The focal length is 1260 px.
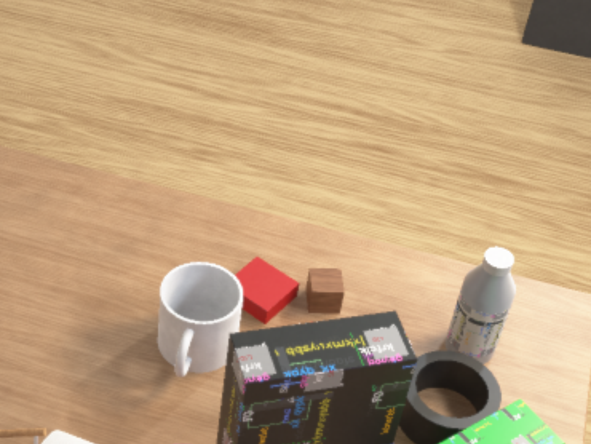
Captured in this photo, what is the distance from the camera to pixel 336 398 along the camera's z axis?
116.4cm

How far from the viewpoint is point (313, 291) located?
1.42 m

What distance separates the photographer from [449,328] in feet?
4.66

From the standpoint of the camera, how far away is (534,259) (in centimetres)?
257.3

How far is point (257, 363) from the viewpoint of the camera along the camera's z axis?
112.8 cm

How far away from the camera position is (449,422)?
1.30 meters

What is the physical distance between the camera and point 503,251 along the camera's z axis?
4.415 feet

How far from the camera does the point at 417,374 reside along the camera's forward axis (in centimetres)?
134.0
